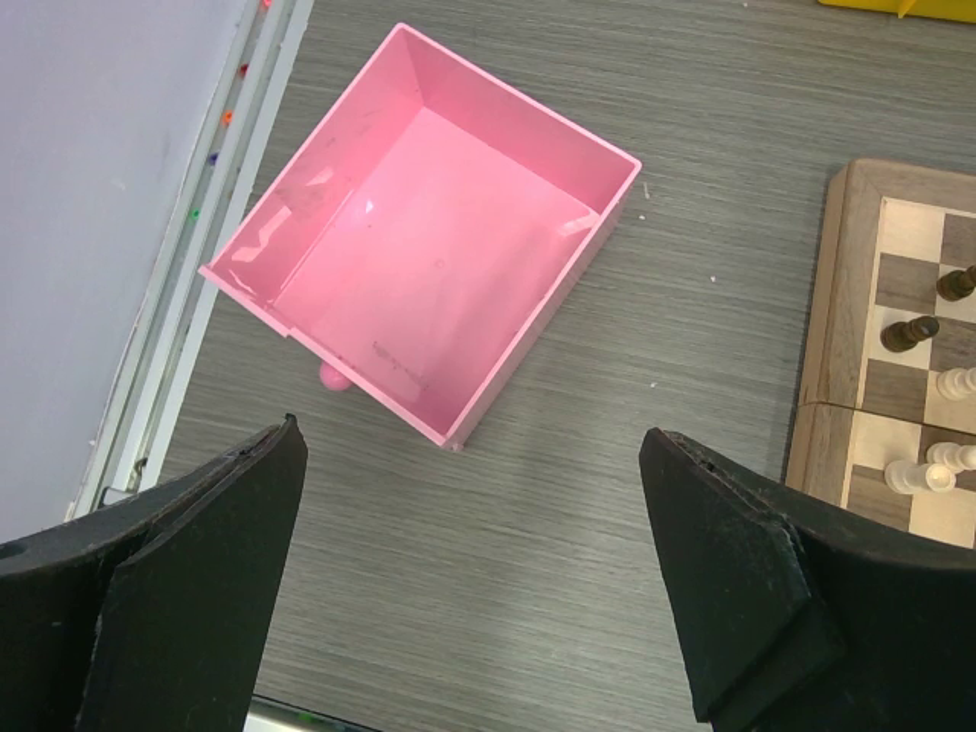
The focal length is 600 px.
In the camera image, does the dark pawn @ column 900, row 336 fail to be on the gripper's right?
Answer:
no
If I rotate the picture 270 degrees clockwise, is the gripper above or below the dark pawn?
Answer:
below
